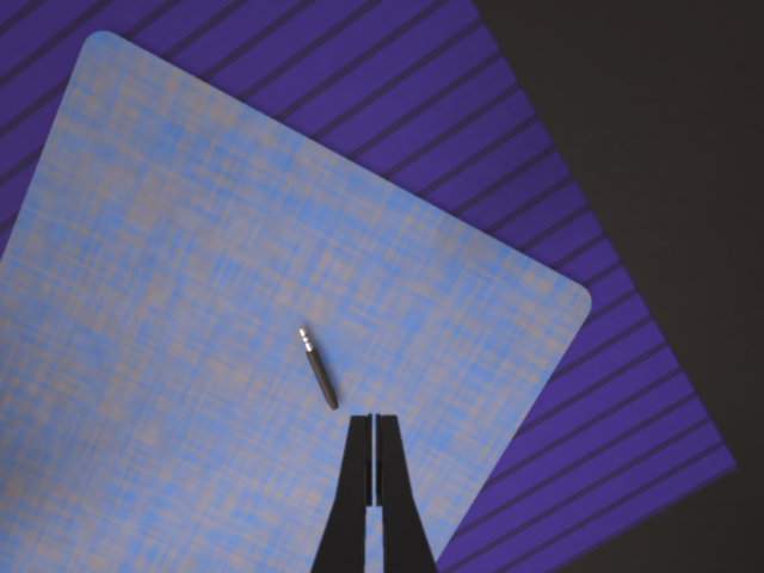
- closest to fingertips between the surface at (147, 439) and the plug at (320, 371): the plug at (320, 371)
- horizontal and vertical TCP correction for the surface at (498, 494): 7.7 cm to the right / 10.0 cm down
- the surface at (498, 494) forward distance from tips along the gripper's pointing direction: 10.1 cm
